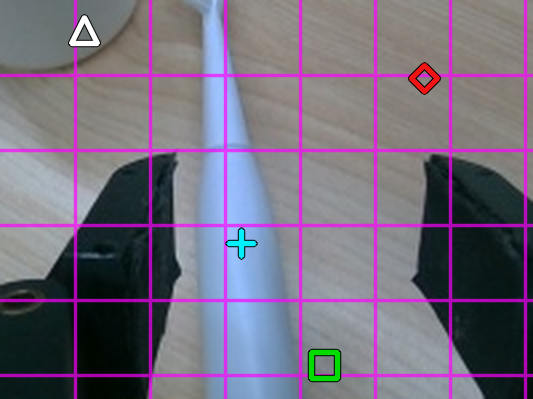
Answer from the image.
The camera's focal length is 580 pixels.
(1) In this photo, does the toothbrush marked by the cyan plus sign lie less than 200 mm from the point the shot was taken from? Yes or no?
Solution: yes
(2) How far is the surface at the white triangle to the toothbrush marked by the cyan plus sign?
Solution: 95 mm
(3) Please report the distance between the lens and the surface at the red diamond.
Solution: 201 mm
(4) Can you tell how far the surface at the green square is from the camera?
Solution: 168 mm
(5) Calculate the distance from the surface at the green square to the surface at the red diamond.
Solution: 103 mm
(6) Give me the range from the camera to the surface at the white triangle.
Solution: 194 mm
